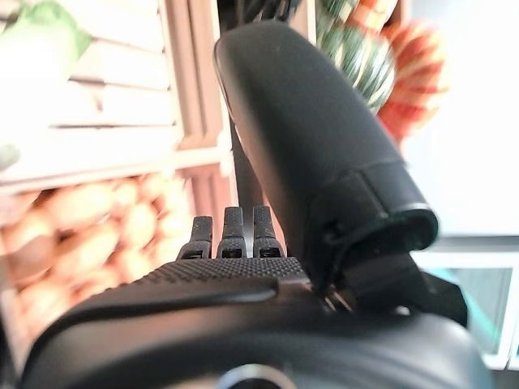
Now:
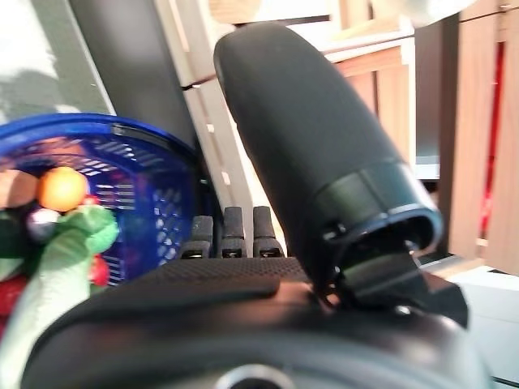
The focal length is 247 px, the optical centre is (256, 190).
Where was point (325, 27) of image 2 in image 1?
[162, 133]
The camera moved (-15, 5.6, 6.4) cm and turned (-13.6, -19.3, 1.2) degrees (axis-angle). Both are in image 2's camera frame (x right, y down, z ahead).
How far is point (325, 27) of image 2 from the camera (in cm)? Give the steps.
Match in image 1: (162, 133)
Lens distortion: small
With the camera's turn undone = (162, 133) rotated by (13.6, 19.3, -1.2) degrees = (244, 74)
Parallax in x = 244 - 325 = -81 px
Pixels from centre = 244 - 256 = -12 px
Depth = (focal length * move right - pixels from centre * move ahead) / parallax = (247 * (-15) - (-12) * 6.4) / (-81) = (-3705 - (-76.8)) / (-81) = -3628.2 / (-81) = 44.8 cm
